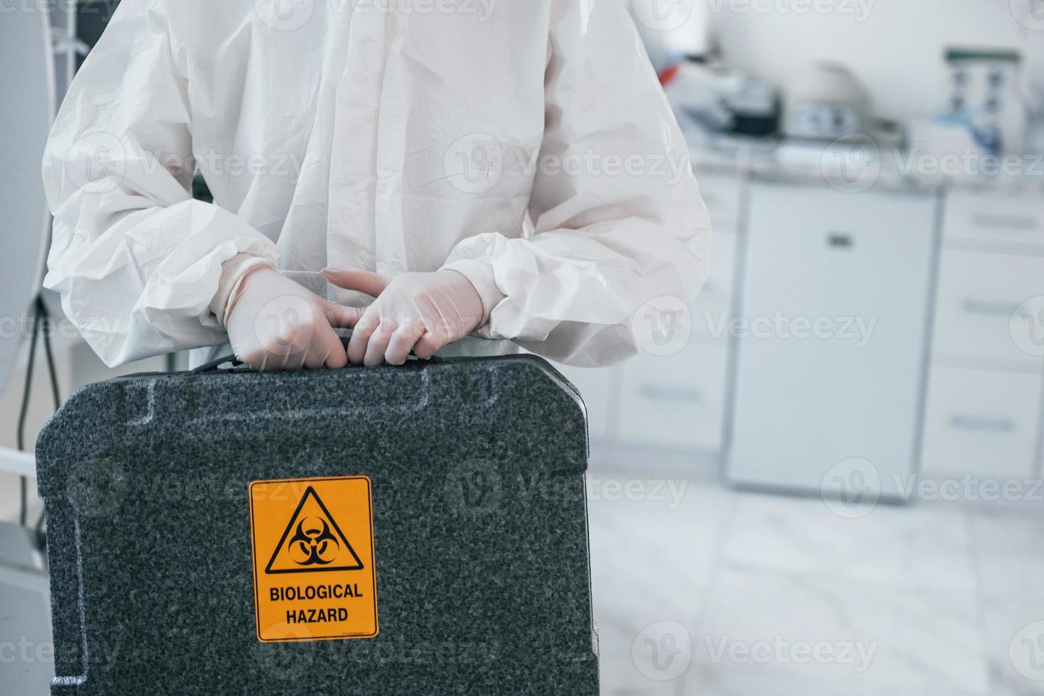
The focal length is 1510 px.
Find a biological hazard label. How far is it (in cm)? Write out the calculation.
Pixel: (314, 559)
Endpoints: (310, 480), (317, 638)
Apparent size = √((317 − 310)² + (638 − 480)²) = 158 px
Physical size ≈ 12.8 cm
Distance = focal length × physical size ÷ apparent size = 1510 × 12.8 ÷ 158 = 122.3 cm
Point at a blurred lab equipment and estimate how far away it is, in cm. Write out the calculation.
Pixel: (719, 100)
Endpoints: (661, 82), (778, 117)
Apparent size = √((778 − 661)² + (117 − 82)²) = 122 px
Physical size ≈ 31.4 cm
Distance = focal length × physical size ÷ apparent size = 1510 × 31.4 ÷ 122 = 388.6 cm
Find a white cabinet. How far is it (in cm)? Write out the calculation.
Pixel: (831, 333)
Endpoints: (809, 489), (850, 195)
Apparent size = √((850 − 809)² + (489 − 195)²) = 297 px
Physical size ≈ 71.3 cm
Distance = focal length × physical size ÷ apparent size = 1510 × 71.3 ÷ 297 = 362.5 cm
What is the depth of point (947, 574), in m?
3.248
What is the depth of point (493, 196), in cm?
147.0
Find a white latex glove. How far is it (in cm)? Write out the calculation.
Pixel: (408, 313)
Endpoints: (356, 322), (481, 307)
Apparent size = √((481 − 356)² + (322 − 307)²) = 126 px
Physical size ≈ 10.7 cm
Distance = focal length × physical size ÷ apparent size = 1510 × 10.7 ÷ 126 = 128.2 cm
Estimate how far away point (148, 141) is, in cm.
139.4
